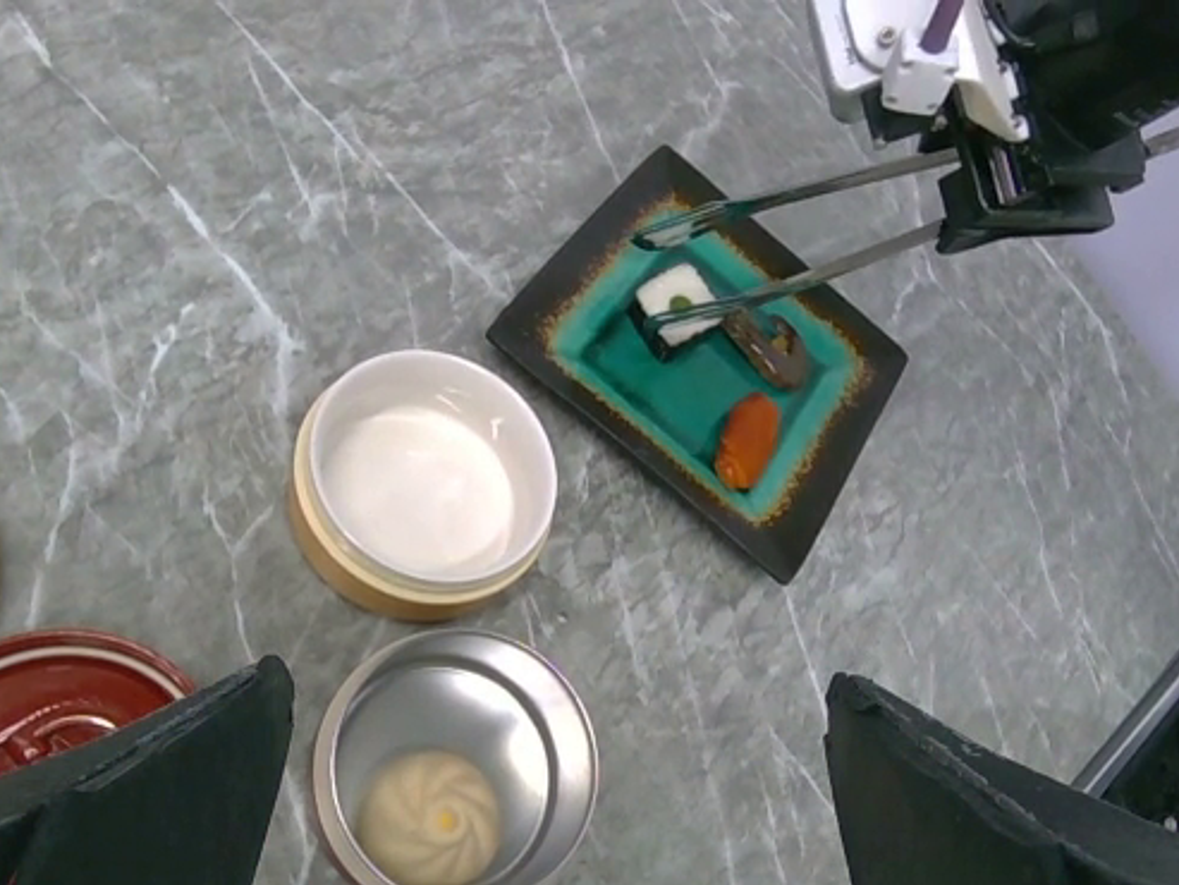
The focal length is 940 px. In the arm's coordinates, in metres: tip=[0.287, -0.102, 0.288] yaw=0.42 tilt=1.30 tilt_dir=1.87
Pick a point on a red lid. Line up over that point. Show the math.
Red lid: pixel (25, 699)
Spot straight below the gripper: (329, 848)
Offset right in the picture: about -0.118 m
Offset up in the picture: about 0.050 m
Picture right, in the arm's axes = (cos(yaw), sin(yaw)) = (cos(0.42), sin(0.42)) = (0.913, 0.408)
Picture up, in the arm's axes = (-sin(yaw), cos(yaw)) = (-0.408, 0.913)
Move = offset right * picture right + offset up * picture up = -0.118 * (0.913, 0.408) + 0.050 * (-0.408, 0.913) = (-0.128, -0.002) m
New position = tip + move = (0.287, -0.102) + (-0.128, -0.002) = (0.159, -0.104) m
Distance to move = sqrt((-0.128)^2 + (-0.002)^2) = 0.128 m
Lined up before the move (within 0.02 m)? 0.128 >= 0.02, so no
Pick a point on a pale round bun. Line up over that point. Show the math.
Pale round bun: pixel (429, 826)
Spot straight below the gripper: (329, 848)
Offset right in the picture: about 0.035 m
Offset up in the picture: about 0.010 m
Picture right, in the arm's axes = (cos(yaw), sin(yaw)) = (cos(0.42), sin(0.42)) = (0.913, 0.408)
Picture up, in the arm's axes = (-sin(yaw), cos(yaw)) = (-0.408, 0.913)
Move = offset right * picture right + offset up * picture up = 0.035 * (0.913, 0.408) + 0.010 * (-0.408, 0.913) = (0.028, 0.023) m
New position = tip + move = (0.287, -0.102) + (0.028, 0.023) = (0.315, -0.079) m
Distance to move = sqrt(0.028^2 + 0.023^2) = 0.036 m
Lined up before the move (within 0.02 m)? 0.036 >= 0.02, so no
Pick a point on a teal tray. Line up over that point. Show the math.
Teal tray: pixel (565, 328)
Spot straight below the gripper: (329, 848)
Offset right in the picture: about 0.094 m
Offset up in the picture: about 0.277 m
Picture right, in the arm's axes = (cos(yaw), sin(yaw)) = (cos(0.42), sin(0.42)) = (0.913, 0.408)
Picture up, in the arm's axes = (-sin(yaw), cos(yaw)) = (-0.408, 0.913)
Move = offset right * picture right + offset up * picture up = 0.094 * (0.913, 0.408) + 0.277 * (-0.408, 0.913) = (-0.027, 0.291) m
New position = tip + move = (0.287, -0.102) + (-0.027, 0.291) = (0.260, 0.189) m
Distance to move = sqrt((-0.027)^2 + 0.291^2) = 0.292 m
Lined up before the move (within 0.02 m)? 0.292 >= 0.02, so no
